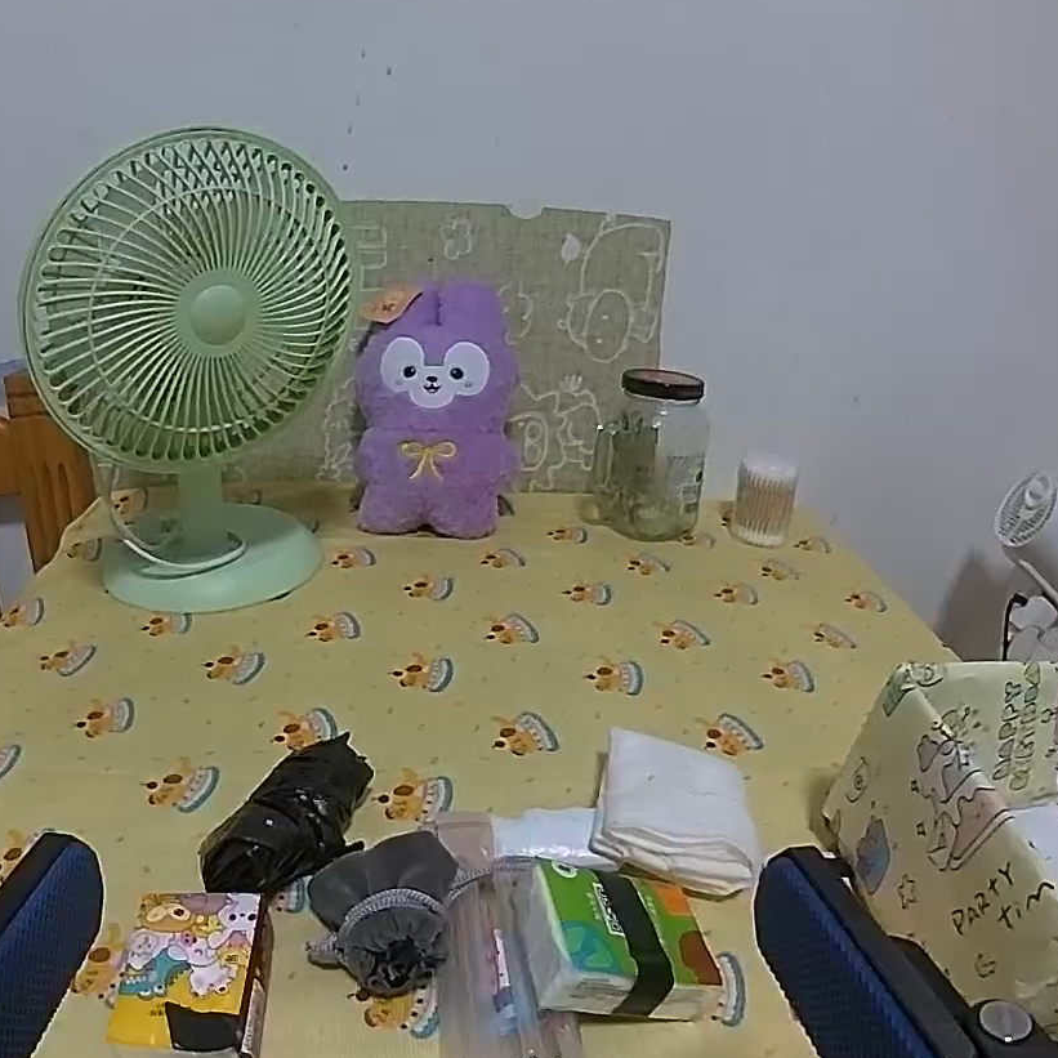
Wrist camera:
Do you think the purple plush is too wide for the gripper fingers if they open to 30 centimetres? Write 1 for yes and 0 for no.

0

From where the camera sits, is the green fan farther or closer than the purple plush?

closer

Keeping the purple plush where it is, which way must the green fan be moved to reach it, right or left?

right

